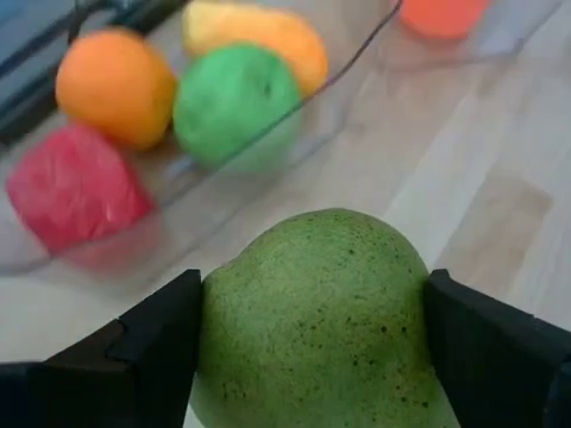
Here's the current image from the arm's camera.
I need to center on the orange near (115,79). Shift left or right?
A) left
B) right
A
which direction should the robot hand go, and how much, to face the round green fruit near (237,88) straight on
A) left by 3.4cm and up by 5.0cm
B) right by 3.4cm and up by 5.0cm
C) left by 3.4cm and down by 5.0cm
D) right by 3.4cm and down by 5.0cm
A
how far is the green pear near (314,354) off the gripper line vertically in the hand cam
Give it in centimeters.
Down by 0.2cm.
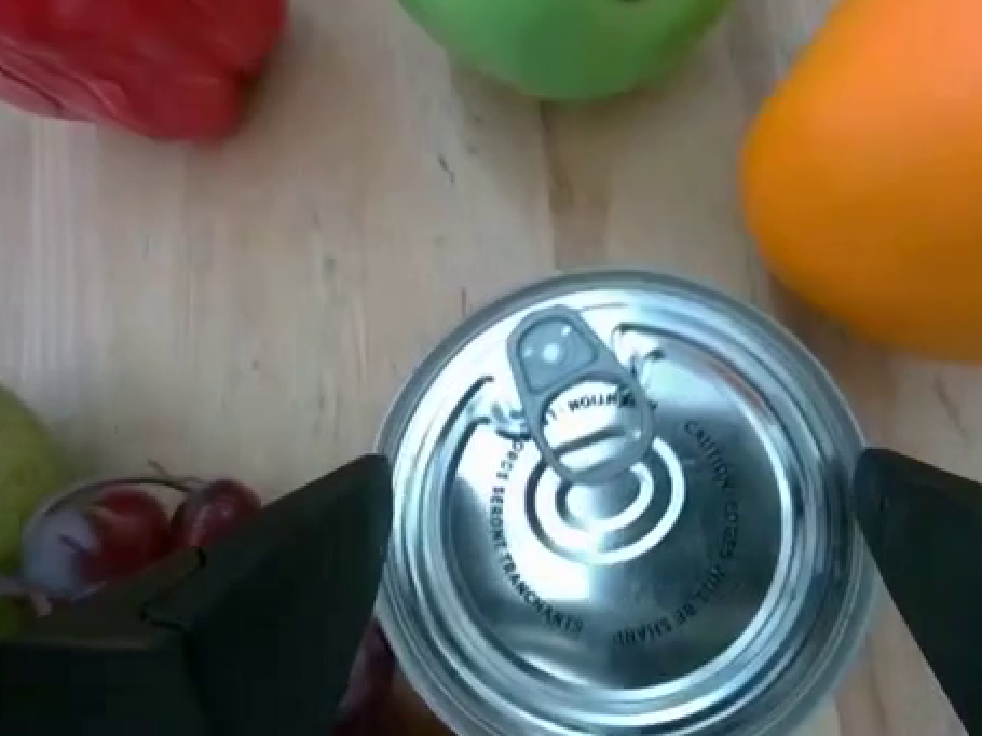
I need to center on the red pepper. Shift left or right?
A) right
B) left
B
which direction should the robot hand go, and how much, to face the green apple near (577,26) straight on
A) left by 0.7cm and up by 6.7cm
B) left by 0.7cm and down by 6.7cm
A
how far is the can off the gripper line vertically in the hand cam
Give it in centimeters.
Down by 1.7cm.
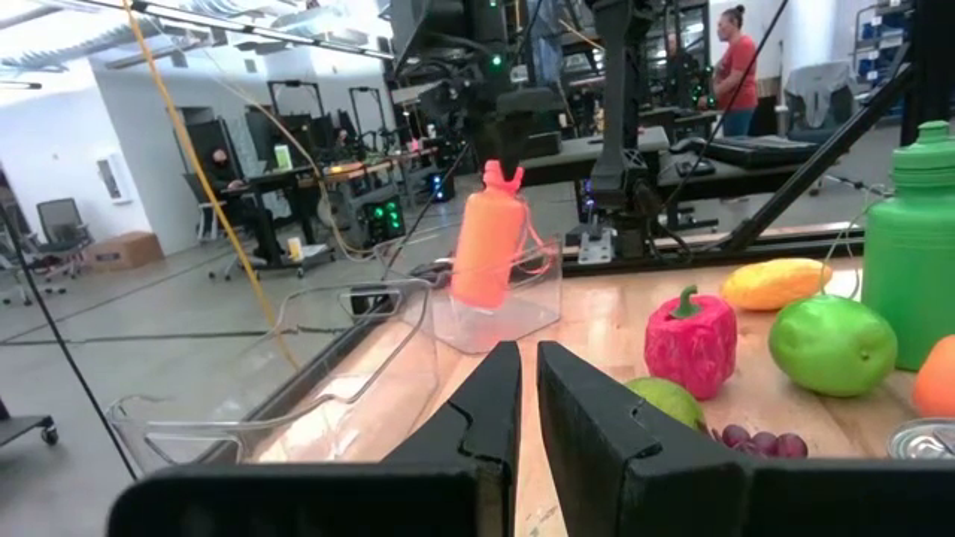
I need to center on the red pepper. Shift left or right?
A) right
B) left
A
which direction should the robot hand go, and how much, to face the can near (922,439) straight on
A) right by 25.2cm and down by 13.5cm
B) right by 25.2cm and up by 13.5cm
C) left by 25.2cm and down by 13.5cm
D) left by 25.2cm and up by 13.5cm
A
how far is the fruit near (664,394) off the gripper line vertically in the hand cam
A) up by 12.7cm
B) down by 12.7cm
B
